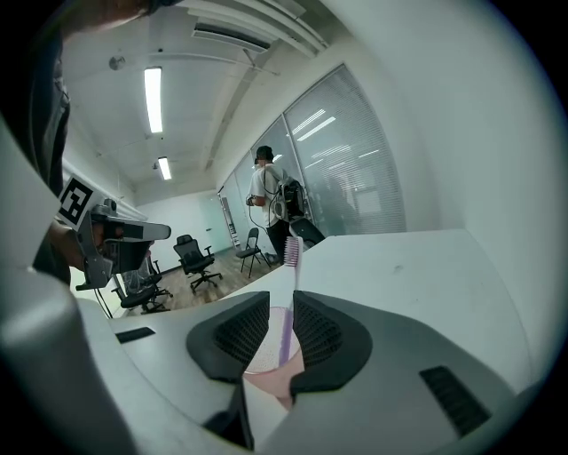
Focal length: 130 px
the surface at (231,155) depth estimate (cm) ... 322
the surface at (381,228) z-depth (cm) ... 121
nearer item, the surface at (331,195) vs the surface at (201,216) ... surface at (331,195)
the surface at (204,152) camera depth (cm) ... 358
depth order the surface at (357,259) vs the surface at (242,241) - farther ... surface at (242,241)
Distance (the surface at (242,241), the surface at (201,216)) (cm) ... 196
